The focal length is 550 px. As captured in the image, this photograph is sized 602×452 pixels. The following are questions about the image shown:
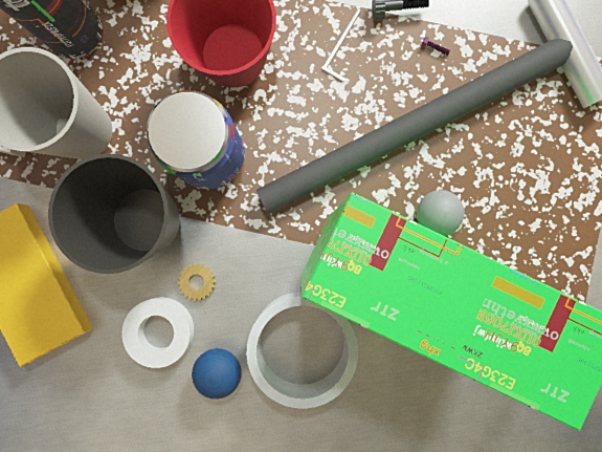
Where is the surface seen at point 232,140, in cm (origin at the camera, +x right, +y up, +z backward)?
(-5.2, 6.6, -42.5)

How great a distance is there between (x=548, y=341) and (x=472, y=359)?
39 mm

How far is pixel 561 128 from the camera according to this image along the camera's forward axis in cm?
51.0

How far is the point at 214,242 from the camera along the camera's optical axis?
505 mm

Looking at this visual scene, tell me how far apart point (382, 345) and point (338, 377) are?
6.0cm

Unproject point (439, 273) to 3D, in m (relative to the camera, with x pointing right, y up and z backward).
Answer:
(0.071, -0.024, -0.284)

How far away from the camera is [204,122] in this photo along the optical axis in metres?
0.407

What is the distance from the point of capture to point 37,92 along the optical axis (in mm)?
459

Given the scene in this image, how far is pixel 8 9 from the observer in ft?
1.323

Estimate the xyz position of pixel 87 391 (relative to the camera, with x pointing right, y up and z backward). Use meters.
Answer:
(-0.194, -0.150, -0.499)

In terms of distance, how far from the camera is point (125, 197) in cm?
50.2

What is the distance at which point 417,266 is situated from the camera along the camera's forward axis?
0.931ft

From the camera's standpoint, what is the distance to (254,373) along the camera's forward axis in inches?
17.81

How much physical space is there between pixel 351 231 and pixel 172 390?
0.296 m

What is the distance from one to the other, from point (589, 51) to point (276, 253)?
1.070 feet

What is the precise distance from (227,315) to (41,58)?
25.8 cm

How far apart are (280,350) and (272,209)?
12.9 cm

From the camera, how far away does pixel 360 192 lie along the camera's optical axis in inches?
19.94
